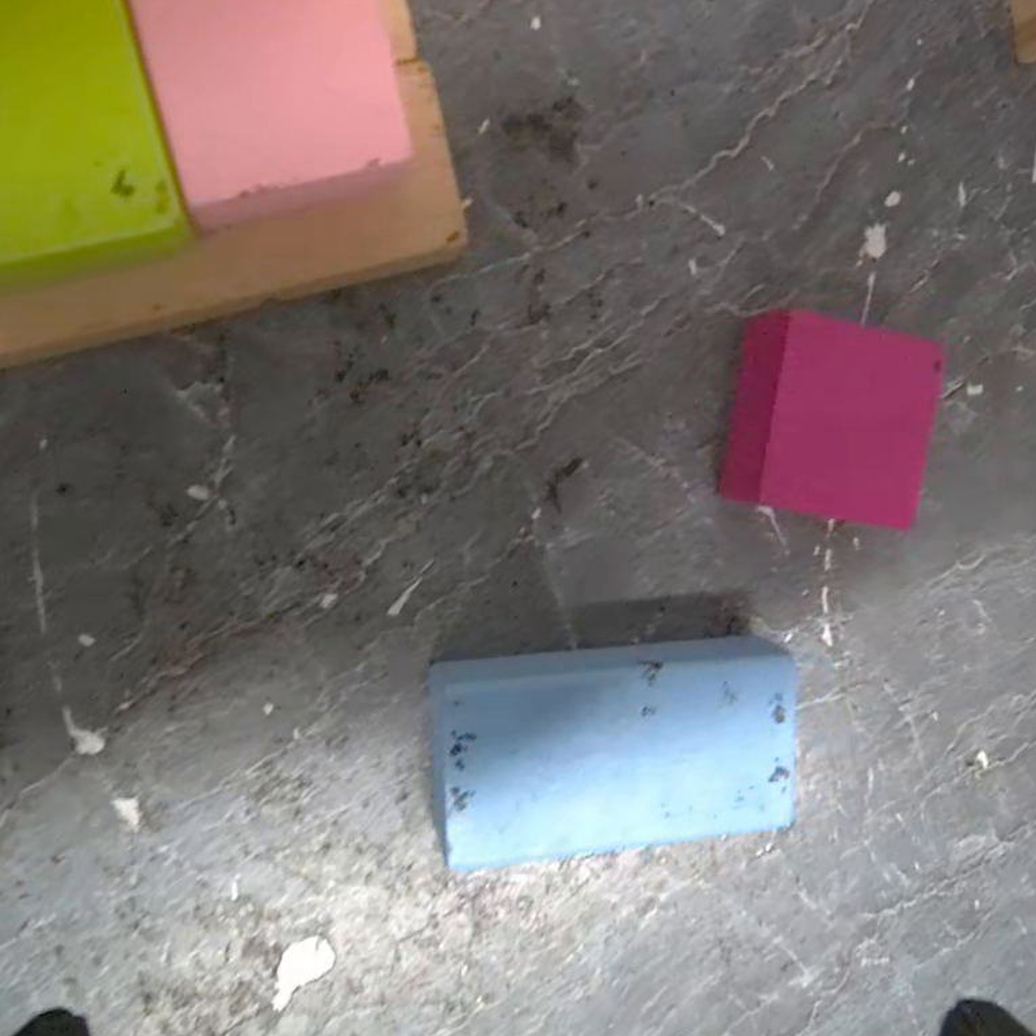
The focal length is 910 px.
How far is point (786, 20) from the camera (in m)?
0.155
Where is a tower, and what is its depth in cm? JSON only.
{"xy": [122, 134], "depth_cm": 10.7}
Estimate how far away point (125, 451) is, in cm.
13.9
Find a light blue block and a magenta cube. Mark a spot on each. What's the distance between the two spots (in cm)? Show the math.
Light blue block: pixel (615, 752), depth ≈ 14.8 cm
Magenta cube: pixel (833, 421), depth ≈ 14.9 cm
Gap in the image plane ≈ 6.2 cm
Depth gap = 14.9 − 14.8 = 0.1 cm
Straight-line distance = √(gap in the image plane² + depth gap²) = √(6.2² + 0.1²) = 6.2 cm
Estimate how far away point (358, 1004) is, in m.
0.158
